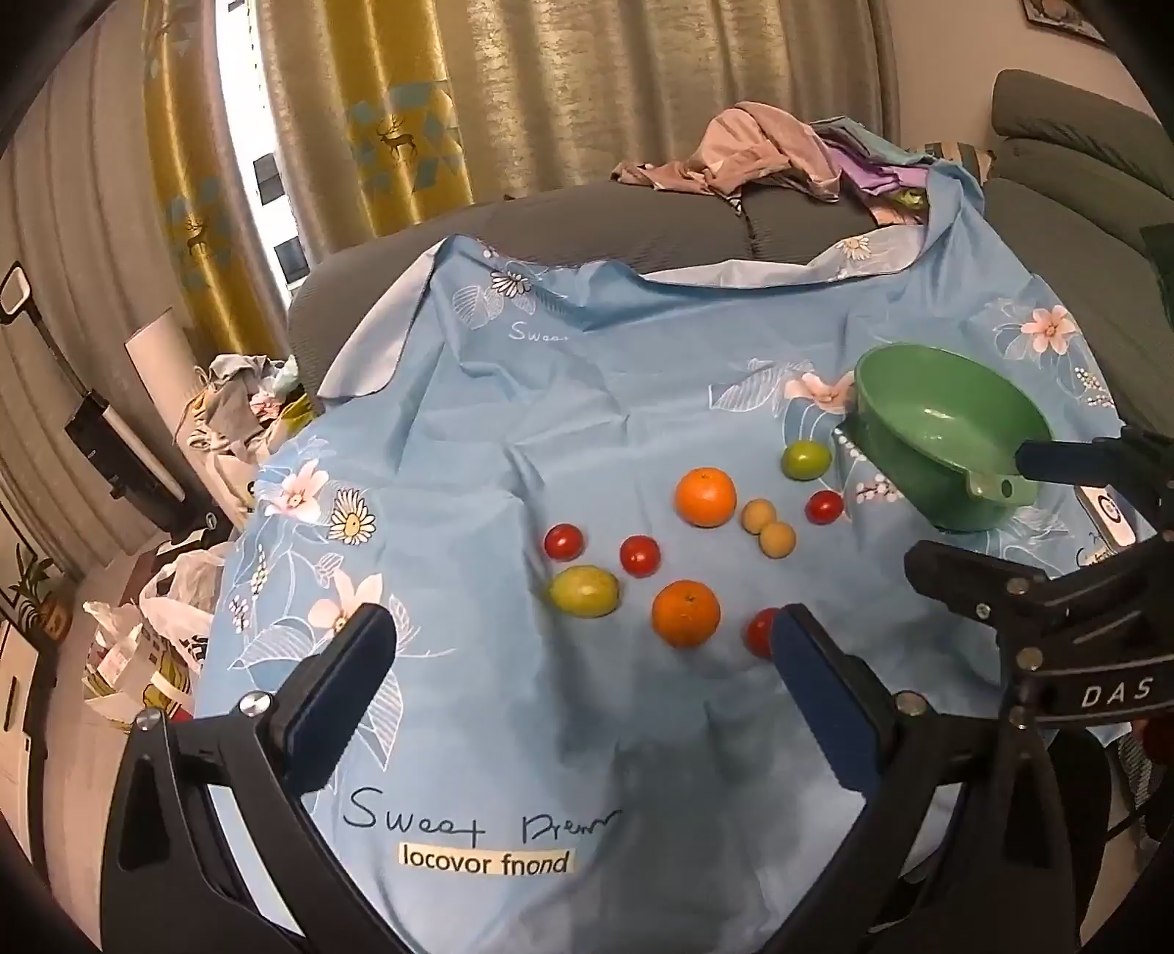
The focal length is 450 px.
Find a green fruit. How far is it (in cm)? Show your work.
Position in the image: (580, 591)
Opposite edges: (549, 591), (619, 591)
Apparent size = 619 − 549 = 70 px
True size ≈ 4.5 cm
Distance from the camera = focal length × true size ÷ apparent size = 450 × 4.5 ÷ 70 = 28.9 cm
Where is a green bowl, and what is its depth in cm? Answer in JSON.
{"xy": [943, 425], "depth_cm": 35.4}
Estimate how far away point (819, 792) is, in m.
0.168
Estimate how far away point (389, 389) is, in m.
0.569
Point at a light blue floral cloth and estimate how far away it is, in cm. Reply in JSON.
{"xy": [544, 783], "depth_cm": 20.3}
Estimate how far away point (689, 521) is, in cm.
32.7
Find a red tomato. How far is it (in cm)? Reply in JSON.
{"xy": [637, 555], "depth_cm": 30.2}
